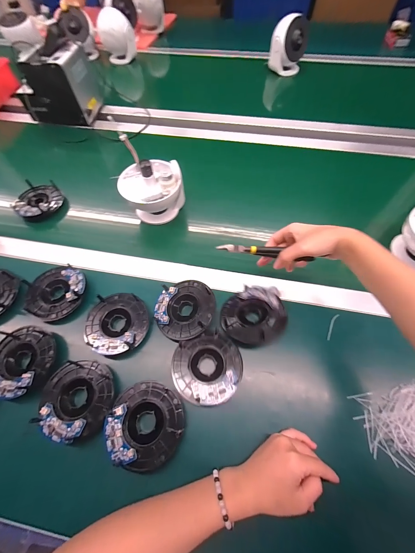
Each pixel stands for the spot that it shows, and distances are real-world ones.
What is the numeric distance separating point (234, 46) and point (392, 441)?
8.147 feet

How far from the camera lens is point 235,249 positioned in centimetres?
35.2

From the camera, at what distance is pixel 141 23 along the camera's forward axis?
968mm

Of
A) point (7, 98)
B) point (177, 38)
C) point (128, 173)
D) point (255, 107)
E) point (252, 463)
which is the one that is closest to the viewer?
point (252, 463)

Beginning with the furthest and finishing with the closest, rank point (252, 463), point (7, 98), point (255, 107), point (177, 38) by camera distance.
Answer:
1. point (177, 38)
2. point (255, 107)
3. point (7, 98)
4. point (252, 463)

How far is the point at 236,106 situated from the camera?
5.064ft

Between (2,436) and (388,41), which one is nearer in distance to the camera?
(2,436)

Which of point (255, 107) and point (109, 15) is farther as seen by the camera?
point (255, 107)

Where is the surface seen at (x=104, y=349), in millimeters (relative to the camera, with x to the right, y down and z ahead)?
(-154, 110, 353)

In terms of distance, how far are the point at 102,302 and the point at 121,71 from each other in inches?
41.09

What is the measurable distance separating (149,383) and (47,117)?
0.80 meters

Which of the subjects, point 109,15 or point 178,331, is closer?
point 178,331

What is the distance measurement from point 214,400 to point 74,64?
2.766ft

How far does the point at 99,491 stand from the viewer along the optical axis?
11.72 inches

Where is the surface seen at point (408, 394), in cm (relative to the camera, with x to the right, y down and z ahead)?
(28.7, 16.9, 33.7)

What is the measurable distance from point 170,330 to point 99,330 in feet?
0.37

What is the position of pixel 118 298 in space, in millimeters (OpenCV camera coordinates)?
(-151, 37, 398)

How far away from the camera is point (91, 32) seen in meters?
0.88

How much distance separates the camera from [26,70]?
0.59 m

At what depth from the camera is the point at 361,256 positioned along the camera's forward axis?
0.28 metres

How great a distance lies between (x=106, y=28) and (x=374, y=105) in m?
1.17

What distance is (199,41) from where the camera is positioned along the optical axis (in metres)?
1.83

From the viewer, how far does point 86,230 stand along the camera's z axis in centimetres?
53.2
